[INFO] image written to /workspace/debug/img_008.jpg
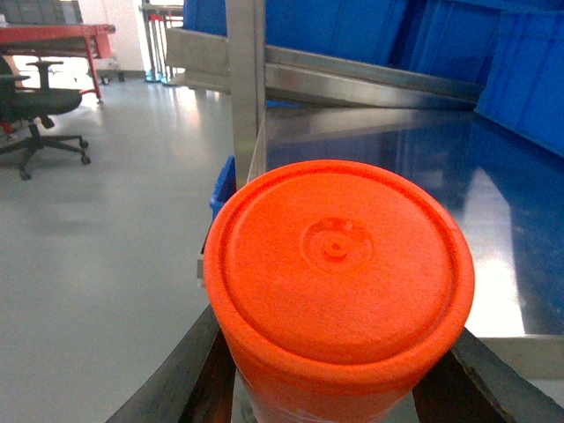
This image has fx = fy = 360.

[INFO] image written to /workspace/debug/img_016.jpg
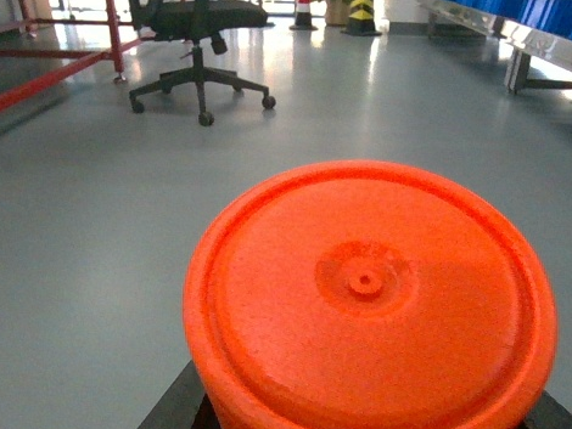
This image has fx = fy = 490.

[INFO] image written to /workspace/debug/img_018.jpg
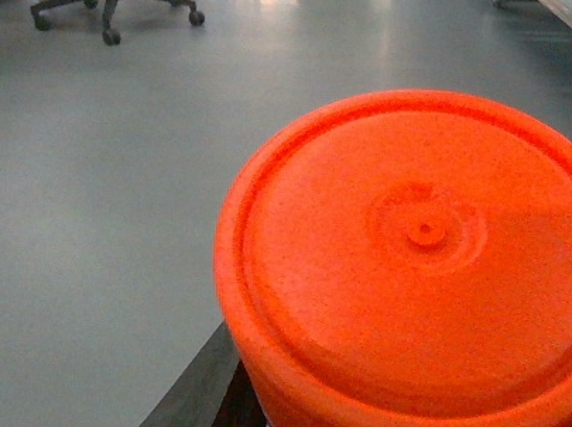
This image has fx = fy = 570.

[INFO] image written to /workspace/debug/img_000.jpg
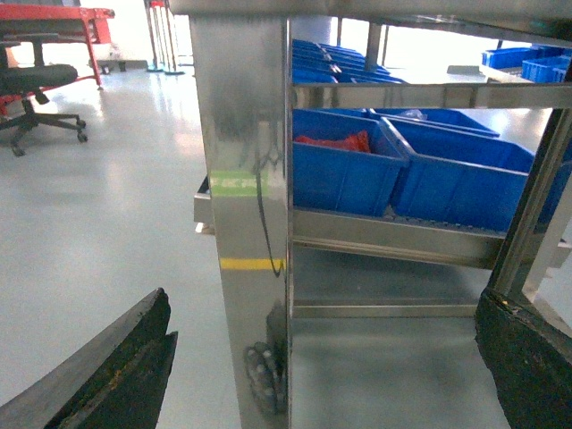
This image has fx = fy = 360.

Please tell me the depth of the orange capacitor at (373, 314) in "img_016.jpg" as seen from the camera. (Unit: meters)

Estimated at 0.062 meters.

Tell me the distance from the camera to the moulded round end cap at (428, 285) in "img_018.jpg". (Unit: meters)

Around 0.062 meters.

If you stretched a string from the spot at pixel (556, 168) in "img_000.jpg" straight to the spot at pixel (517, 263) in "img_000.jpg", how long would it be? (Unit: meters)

Best guess: 0.238 meters.

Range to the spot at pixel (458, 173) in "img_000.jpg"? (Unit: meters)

That's 0.876 meters.

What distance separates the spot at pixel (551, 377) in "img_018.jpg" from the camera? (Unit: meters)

0.057 meters from the camera.

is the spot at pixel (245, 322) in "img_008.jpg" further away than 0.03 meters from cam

yes

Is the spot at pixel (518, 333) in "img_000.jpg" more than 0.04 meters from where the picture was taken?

yes

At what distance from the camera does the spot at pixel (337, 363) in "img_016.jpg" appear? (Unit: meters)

The depth is 0.059 meters.

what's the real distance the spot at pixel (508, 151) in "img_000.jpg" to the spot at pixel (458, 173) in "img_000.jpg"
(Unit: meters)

I'd say 0.438 meters.

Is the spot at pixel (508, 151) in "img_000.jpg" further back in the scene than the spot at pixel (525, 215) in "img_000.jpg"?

yes

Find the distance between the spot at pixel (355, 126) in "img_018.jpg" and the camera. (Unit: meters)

It's roughly 0.069 meters from the lens.

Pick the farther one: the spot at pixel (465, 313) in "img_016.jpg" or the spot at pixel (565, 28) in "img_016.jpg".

That would be the spot at pixel (565, 28) in "img_016.jpg".

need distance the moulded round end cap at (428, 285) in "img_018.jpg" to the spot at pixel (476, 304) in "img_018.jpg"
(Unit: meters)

About 0.006 meters, straight-line.

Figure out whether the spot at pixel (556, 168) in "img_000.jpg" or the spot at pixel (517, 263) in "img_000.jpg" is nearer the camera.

It looks like the spot at pixel (556, 168) in "img_000.jpg" is nearer.

